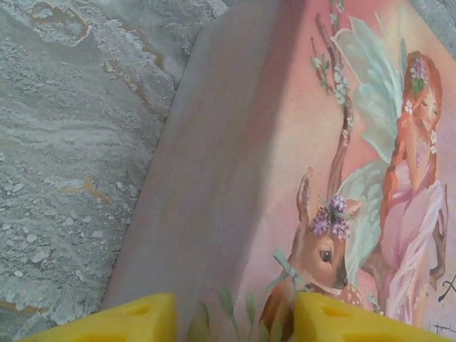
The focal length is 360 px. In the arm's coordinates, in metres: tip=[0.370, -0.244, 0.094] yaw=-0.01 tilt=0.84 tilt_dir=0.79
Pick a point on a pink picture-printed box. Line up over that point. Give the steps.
Pink picture-printed box: at (332, 161)
Where the gripper would land: (234, 313)
Offset right in the picture ~ 0.029 m
Offset up in the picture ~ 0.041 m
Picture right, in the arm's axes = (cos(yaw), sin(yaw)) = (cos(-0.01), sin(-0.01)) = (1.000, -0.010)
Picture up, in the arm's axes = (-sin(yaw), cos(yaw)) = (0.010, 1.000)
Move = offset right * picture right + offset up * picture up = 0.029 * (1.000, -0.010) + 0.041 * (0.010, 1.000) = (0.029, 0.041) m
New position = tip + move = (0.370, -0.244) + (0.029, 0.041) = (0.399, -0.203) m
Length of the move = sqrt(0.029**2 + 0.041**2) = 0.050 m
Lined up before the move (within 0.02 m)? 0.050 >= 0.02, so no
